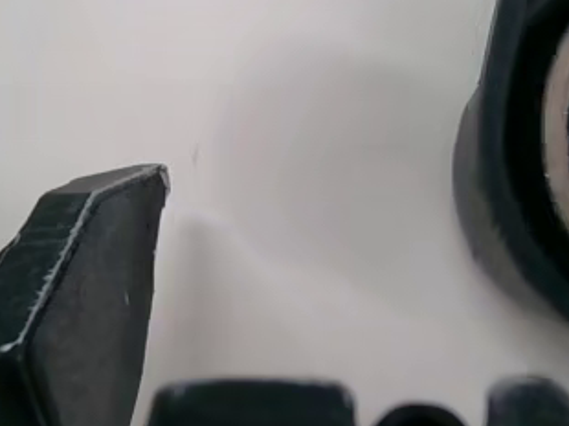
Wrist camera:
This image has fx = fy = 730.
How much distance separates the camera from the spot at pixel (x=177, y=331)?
126 millimeters.

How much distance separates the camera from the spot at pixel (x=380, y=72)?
133 millimeters.

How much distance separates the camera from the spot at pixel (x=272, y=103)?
132 millimeters.

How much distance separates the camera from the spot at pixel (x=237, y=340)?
126 millimeters.

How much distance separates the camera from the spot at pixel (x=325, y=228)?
129 millimeters.

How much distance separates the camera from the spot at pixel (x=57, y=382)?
68 millimeters.

